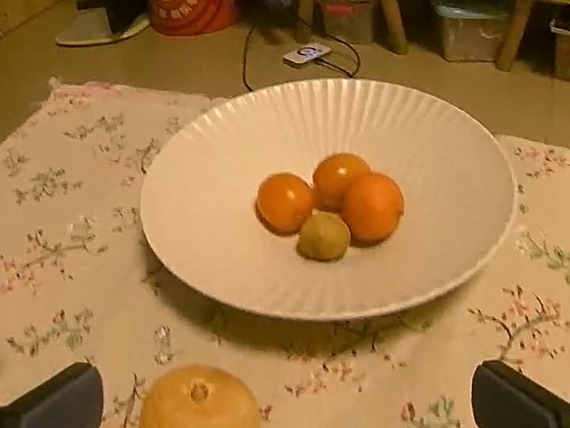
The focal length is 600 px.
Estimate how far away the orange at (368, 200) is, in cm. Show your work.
Physical span ~ 3.6 cm
Edges: (357, 178), (388, 236)
Apparent span = sqrt((388 - 357)**2 + (236 - 178)**2) = 66 px
Depth = focal length * physical span / apparent span = 600 * 3.6 / 66 = 32.7 cm
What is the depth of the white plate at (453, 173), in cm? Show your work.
Physical span ~ 20.9 cm
Edges: (141, 200), (516, 200)
Apparent span = 516 - 141 = 375 px
Depth = focal length * physical span / apparent span = 600 * 20.9 / 375 = 33.4 cm
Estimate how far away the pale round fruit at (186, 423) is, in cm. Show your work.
Physical span ~ 5.0 cm
Edges: (140, 423), (260, 423)
Apparent span = 260 - 140 = 120 px
Depth = focal length * physical span / apparent span = 600 * 5.0 / 120 = 25.0 cm
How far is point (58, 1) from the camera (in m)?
1.807
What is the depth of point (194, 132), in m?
0.381
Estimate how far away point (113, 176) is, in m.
0.416
